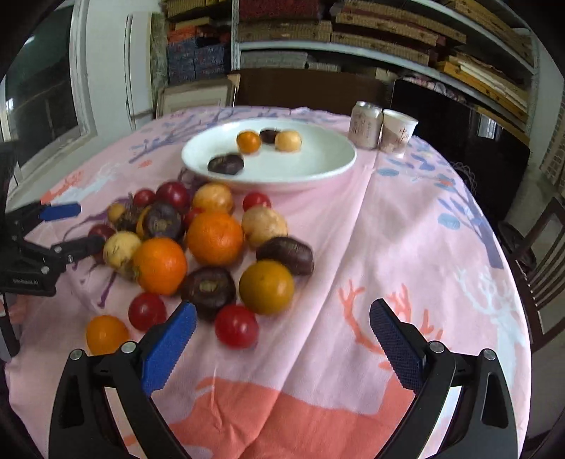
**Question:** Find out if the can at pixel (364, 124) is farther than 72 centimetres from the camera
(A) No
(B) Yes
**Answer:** A

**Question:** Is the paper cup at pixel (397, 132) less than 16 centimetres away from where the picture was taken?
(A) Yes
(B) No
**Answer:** B

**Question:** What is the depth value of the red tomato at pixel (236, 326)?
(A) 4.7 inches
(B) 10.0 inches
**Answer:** A

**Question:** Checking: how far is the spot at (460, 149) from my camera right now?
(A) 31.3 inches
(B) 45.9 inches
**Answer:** A

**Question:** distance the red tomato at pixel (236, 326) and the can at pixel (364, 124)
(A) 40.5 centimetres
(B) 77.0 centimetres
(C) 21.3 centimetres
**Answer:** A

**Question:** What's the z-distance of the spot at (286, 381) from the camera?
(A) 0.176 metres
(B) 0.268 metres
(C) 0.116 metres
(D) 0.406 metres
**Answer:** C

